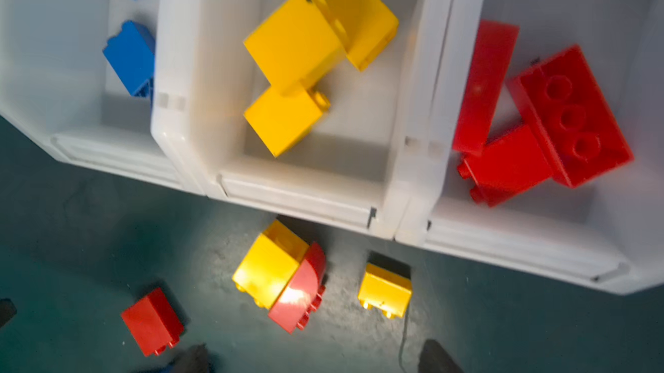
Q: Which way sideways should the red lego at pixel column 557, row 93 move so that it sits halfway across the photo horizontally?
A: Left.
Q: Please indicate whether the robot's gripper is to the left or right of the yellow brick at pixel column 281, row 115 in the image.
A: Right.
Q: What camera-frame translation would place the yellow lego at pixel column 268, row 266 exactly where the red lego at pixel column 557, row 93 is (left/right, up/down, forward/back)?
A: Right: 15.8 centimeters, up: 9.7 centimeters, back: 3.9 centimeters.
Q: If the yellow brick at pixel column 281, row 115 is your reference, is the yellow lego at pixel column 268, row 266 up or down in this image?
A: Down.
